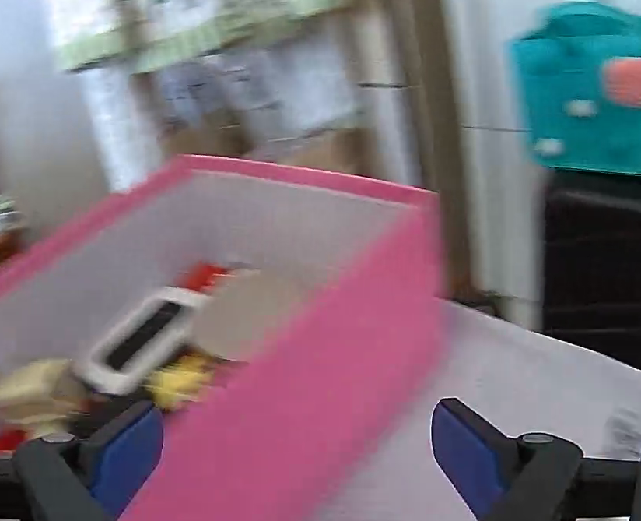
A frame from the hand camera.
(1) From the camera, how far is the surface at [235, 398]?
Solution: Roughly 0.210 m
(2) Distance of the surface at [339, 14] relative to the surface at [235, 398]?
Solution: Roughly 1.130 m
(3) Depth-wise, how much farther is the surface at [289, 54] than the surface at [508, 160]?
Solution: Roughly 0.184 m
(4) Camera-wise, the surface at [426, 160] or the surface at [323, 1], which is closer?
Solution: The surface at [323, 1]
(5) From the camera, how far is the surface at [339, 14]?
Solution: Roughly 1.174 m
